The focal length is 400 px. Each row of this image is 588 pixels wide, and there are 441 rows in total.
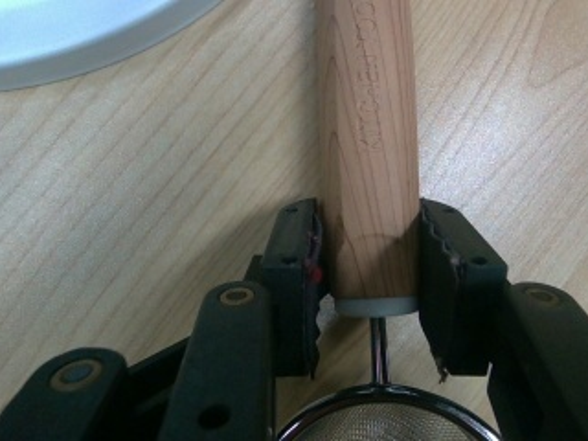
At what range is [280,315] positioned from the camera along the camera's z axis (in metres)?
0.07

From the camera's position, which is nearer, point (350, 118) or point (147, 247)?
point (350, 118)

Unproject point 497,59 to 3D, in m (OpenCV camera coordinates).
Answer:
(0.061, -0.048, 0.114)

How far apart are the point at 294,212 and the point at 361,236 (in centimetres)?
1.6

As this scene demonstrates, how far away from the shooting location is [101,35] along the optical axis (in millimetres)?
96

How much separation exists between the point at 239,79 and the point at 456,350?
0.09 metres

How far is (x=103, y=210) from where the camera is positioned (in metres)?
0.11

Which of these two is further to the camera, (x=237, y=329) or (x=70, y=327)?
(x=70, y=327)

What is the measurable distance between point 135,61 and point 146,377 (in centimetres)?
8.0

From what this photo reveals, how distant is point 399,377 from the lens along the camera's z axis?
0.11 m

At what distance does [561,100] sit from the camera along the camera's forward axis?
0.378 ft

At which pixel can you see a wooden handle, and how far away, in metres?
(368, 138), 0.081 metres

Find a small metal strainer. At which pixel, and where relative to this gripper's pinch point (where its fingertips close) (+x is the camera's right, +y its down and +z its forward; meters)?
[386, 421], offset (0.001, 0.042, -0.025)

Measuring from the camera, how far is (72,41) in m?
0.10

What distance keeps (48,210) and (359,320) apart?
0.283 feet

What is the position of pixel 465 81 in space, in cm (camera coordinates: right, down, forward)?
(5.1, -4.1, 11.3)

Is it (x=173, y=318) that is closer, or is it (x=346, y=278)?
(x=346, y=278)

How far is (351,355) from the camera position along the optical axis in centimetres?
11.2

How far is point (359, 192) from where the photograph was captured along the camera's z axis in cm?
8.2
